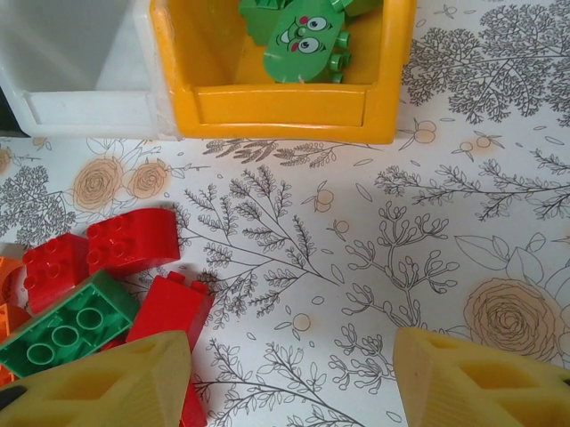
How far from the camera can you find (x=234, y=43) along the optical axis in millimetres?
227

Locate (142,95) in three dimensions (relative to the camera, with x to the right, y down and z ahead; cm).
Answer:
(-8.4, -6.8, 19.9)

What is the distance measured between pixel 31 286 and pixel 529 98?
0.299 metres

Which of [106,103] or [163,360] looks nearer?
[163,360]

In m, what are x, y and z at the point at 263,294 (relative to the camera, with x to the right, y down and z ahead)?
(-0.013, 0.044, 0.188)

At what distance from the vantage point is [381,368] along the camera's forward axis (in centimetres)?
16.2

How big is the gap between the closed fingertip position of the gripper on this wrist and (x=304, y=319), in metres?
0.087

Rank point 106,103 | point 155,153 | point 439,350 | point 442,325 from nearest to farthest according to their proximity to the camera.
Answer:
point 439,350 < point 442,325 < point 106,103 < point 155,153

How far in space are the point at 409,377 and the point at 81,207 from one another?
0.235m

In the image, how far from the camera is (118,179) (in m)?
0.238

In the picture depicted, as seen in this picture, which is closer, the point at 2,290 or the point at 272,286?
the point at 272,286

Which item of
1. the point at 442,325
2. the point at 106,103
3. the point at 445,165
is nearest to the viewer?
the point at 442,325

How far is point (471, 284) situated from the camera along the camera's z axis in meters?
0.165

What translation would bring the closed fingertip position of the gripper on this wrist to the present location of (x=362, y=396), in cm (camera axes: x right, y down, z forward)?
(3.4, 4.9, 6.7)

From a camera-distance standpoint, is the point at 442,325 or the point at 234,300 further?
the point at 234,300

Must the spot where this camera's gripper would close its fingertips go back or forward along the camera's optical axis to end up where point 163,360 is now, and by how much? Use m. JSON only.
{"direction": "back", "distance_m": 0.017}

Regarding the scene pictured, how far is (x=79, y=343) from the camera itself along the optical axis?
0.186 m

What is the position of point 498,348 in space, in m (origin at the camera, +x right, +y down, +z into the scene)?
(0.094, 0.060, 0.154)

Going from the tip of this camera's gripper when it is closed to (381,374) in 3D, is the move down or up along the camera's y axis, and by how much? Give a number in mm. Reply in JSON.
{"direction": "down", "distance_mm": 40}

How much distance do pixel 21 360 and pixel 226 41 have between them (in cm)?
21.5

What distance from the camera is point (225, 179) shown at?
21.8cm

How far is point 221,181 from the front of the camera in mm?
218

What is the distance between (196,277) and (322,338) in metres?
0.079

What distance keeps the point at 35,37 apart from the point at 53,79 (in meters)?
0.025

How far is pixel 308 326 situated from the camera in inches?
6.95

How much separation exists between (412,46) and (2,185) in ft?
1.029

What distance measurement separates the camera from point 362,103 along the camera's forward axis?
166mm
